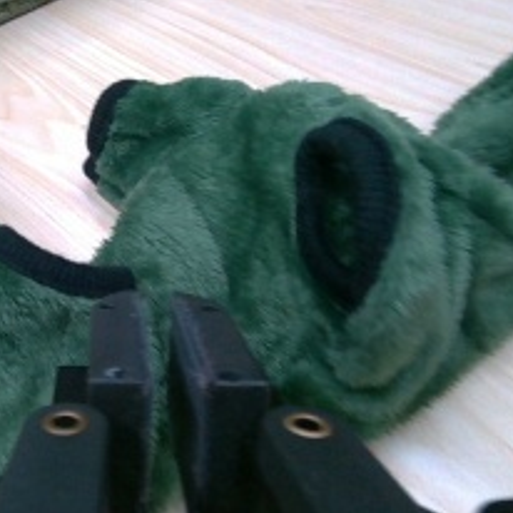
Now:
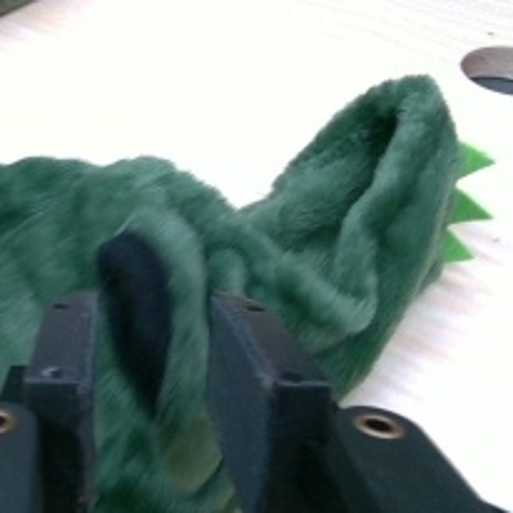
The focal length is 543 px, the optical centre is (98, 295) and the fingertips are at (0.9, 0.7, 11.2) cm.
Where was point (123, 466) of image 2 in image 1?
[293, 363]
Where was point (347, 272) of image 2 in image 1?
out of view
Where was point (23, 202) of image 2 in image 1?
[186, 119]
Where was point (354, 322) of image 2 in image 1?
out of view
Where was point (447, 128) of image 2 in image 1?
out of view
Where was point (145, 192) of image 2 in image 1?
[318, 110]
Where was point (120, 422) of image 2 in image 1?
[294, 317]
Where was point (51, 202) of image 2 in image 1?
[212, 121]
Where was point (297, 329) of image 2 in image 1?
[487, 245]
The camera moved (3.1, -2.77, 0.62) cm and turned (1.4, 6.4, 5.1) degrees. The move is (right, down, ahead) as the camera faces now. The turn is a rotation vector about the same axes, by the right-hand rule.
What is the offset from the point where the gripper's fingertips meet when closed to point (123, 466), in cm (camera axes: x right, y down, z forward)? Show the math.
In image 1: (293, 363)
Lens distortion: small
Corrected for the turn = (293, 363) rotated by (-1.4, -6.4, -5.1) degrees = (233, 360)
Shift in x = 233 − 123 = 110 px
Pixels from centre = 233 − 98 = 135 px
Depth = (focal length × move right − pixels from centre × move ahead) ÷ shift = (543 × 3.1 − 135 × 0.62) ÷ 110 = (1683.3 − 83.7) ÷ 110 = 1599.6 ÷ 110 = 14.5 cm
Right of the camera = (x − centre x) × depth ÷ focal length = (123 − 98) × 14.5 ÷ 543 = 0.7 cm
Down from the camera = (y − centre y) × depth ÷ focal length = (466 − 295) × 14.5 ÷ 543 = 4.6 cm
Offset = (right, down, depth) − fingertips = (0.7, 4.6, 14.5) − (0.9, 0.7, 11.2) = (-0.2, 3.9, 3.3) cm
Would closing now pinch that exact spot? no
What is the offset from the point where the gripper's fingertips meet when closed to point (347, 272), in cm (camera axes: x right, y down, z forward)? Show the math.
In image 1: out of view, so can't triangulate
Depth ≈ 15.6 cm
Right of the camera = (x − centre x) × depth ÷ focal length = (347 − 98) × 15.6 ÷ 543 = 7.2 cm
Down from the camera = (y − centre y) × depth ÷ focal length = (272 − 295) × 15.6 ÷ 543 = -0.7 cm
Offset = (right, down, depth) − fingertips = (7.2, -0.7, 15.6) − (0.9, 0.7, 11.2) = (6.3, -1.4, 4.4) cm
Would closing now pinch that exact spot? no
